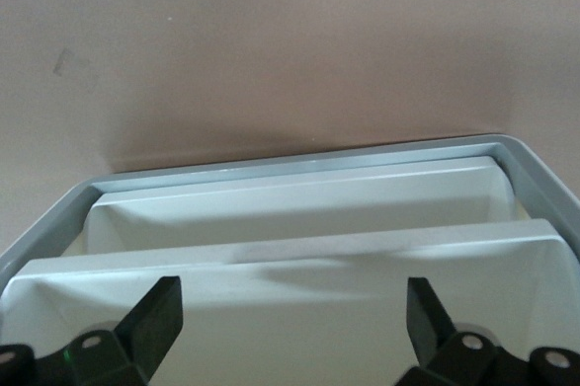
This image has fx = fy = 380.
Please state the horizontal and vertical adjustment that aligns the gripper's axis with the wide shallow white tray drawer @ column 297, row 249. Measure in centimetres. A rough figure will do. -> 0 centimetres to the right, then 2 centimetres up
